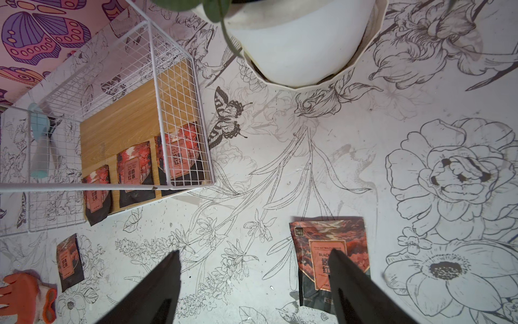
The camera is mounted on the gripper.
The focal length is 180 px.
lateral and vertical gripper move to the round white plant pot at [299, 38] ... 3.1 centimeters right, 10.1 centimeters up
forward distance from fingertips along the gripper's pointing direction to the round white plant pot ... 9.0 centimeters
